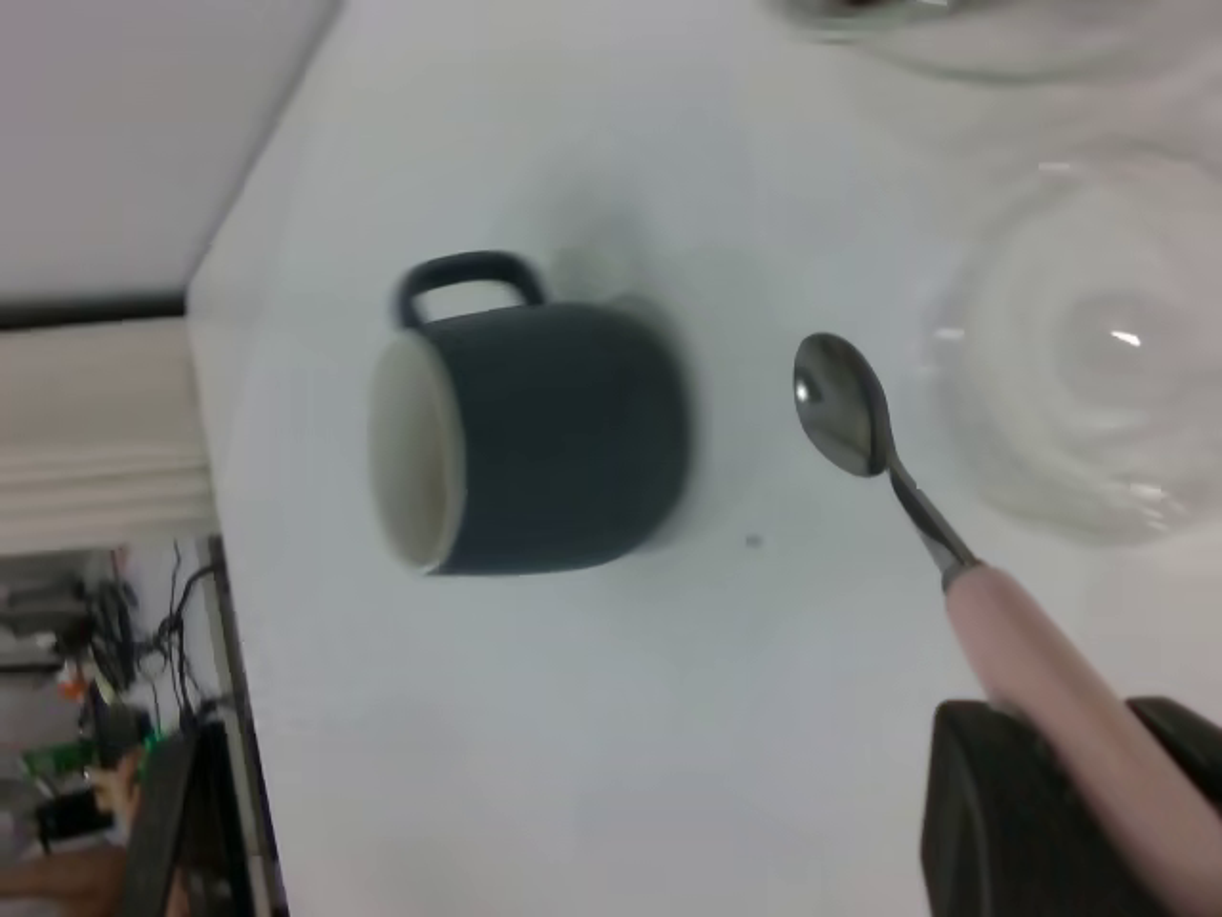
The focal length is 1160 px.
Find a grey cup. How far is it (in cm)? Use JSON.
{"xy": [531, 438], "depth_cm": 35.1}
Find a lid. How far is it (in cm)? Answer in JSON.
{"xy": [1089, 363], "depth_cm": 26.1}
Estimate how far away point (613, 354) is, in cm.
37.7
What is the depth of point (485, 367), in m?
0.352
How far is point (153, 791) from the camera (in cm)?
145.7
